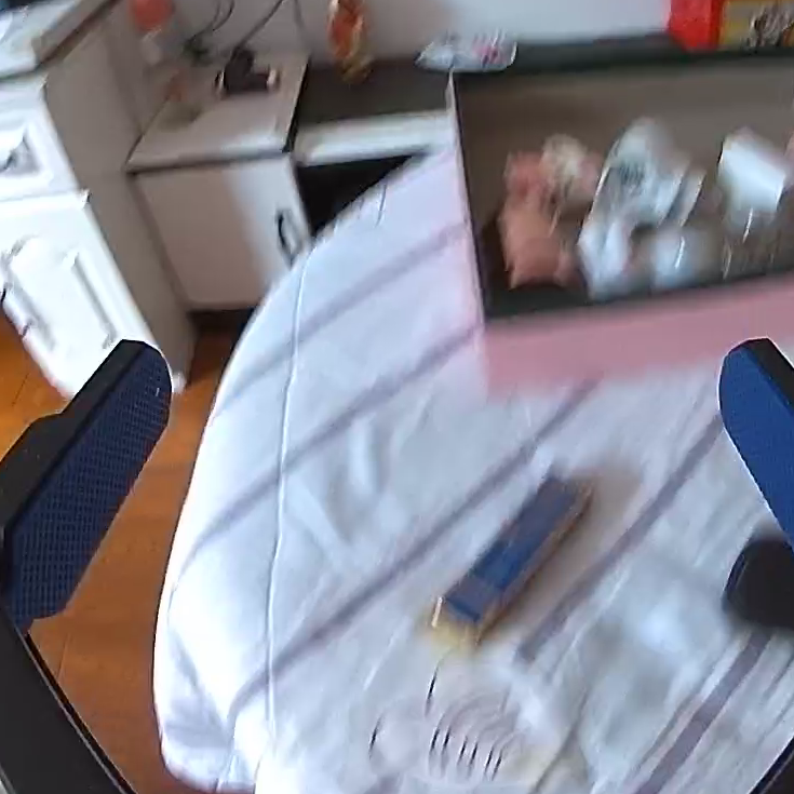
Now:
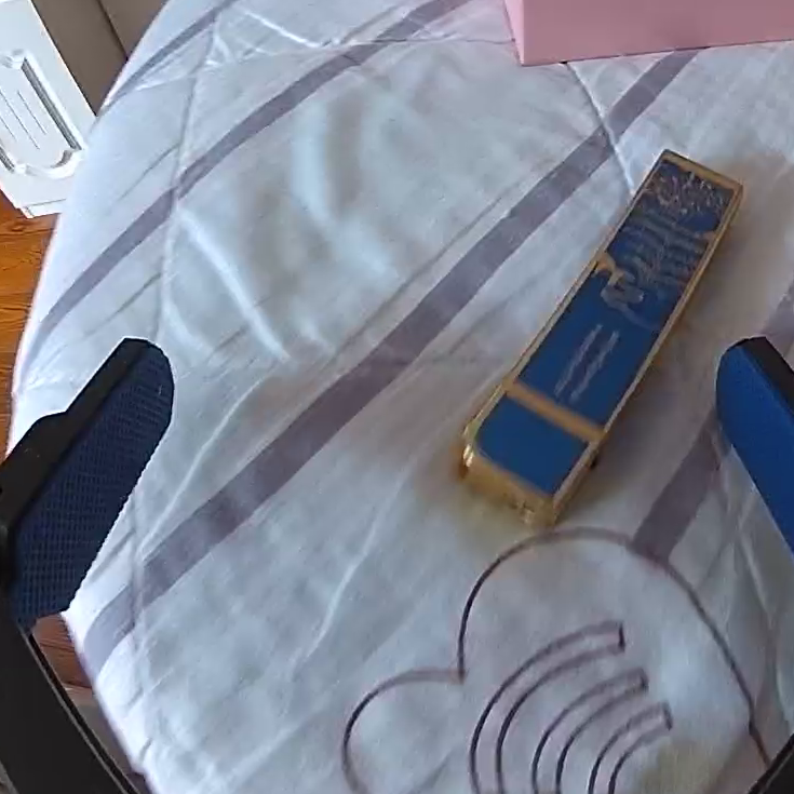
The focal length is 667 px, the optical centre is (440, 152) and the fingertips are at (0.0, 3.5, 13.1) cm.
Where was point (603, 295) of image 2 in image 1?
[513, 537]
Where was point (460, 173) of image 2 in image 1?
[444, 468]
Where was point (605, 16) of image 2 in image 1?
[538, 367]
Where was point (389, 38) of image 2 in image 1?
[407, 375]
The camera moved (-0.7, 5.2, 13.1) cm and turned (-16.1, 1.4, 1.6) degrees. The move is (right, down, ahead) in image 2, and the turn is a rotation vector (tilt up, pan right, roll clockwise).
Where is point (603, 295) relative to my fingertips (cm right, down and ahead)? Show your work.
In image 1: (513, 537)
Lens distortion: too large to triangulate
Depth by eye ≈ 11.5 cm
Right of the camera ≈ 2.9 cm
Down from the camera ≈ 2.6 cm
From the fingertips = (right, down, depth) − fingertips = (2.9, 2.6, 11.5) − (0.0, 3.5, 13.1) = (2.9, -0.9, -1.6) cm
Is that point where the fingertips would close? maybe
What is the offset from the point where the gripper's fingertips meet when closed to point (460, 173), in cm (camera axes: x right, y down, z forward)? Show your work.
In image 1: (444, 468)
Lens distortion: too large to triangulate
Depth by eye ≈ 15.4 cm
Right of the camera = (x − centre x) × depth / focal length = (460 − 440) × 15.4 / 667 = 0.5 cm
Down from the camera = (y − centre y) × depth / focal length = (173 − 152) × 15.4 / 667 = 0.5 cm
From the fingertips = (right, down, depth) − fingertips = (0.5, 0.5, 15.4) − (0.0, 3.5, 13.1) = (0.5, -3.0, 2.3) cm
Is that point where the fingertips would close? no
